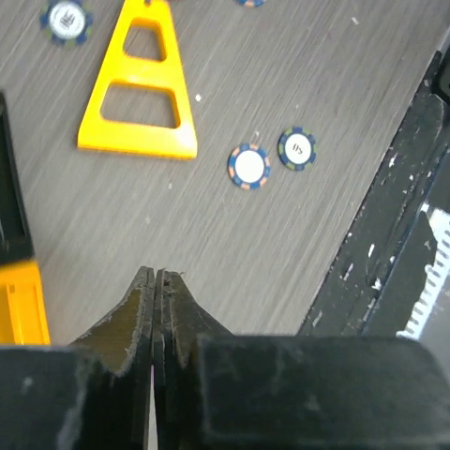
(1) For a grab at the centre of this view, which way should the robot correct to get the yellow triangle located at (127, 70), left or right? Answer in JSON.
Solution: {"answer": "left"}
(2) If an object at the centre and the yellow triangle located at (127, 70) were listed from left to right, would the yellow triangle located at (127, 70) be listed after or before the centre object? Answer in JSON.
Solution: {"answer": "before"}
